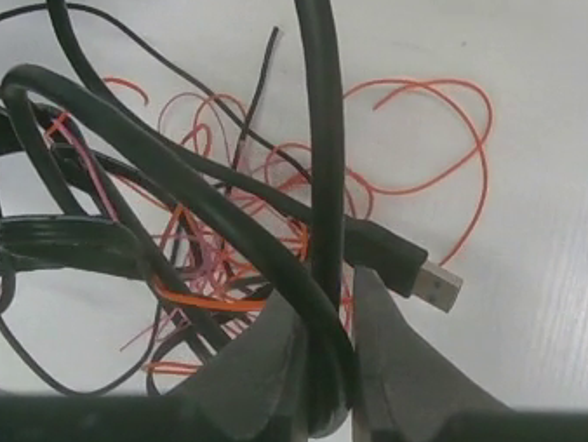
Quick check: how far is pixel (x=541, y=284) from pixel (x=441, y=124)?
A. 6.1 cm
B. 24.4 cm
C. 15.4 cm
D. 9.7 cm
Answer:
D
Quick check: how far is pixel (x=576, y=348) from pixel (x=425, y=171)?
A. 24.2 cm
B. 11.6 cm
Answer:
B
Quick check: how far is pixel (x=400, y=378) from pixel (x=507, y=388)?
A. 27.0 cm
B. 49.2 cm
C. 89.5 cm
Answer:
A
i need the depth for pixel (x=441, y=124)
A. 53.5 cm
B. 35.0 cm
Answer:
B
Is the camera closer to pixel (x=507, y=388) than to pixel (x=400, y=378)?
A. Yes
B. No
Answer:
B
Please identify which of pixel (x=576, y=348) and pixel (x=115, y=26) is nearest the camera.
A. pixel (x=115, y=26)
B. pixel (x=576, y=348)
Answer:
B
